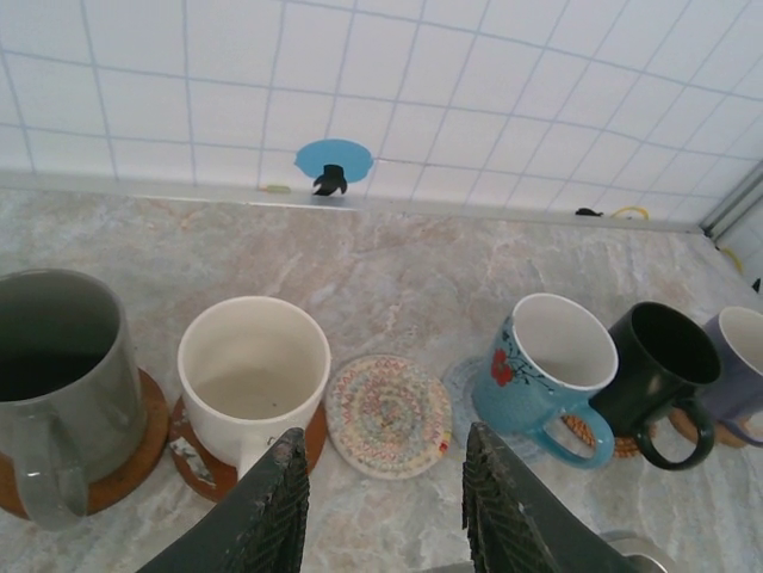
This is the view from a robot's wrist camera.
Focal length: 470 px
How far does the cup located at x=552, y=357 sit from the gripper fingertips, in centimeters?
31.3
The wooden coaster located at x=125, y=478 is the target. How far do I shift sideways and vertically to align, in centimeters?
16.4 left, 16.9 down
What advance is still needed to bring the fingertips level with the wooden coaster located at x=125, y=478, in centimeters?
13.5
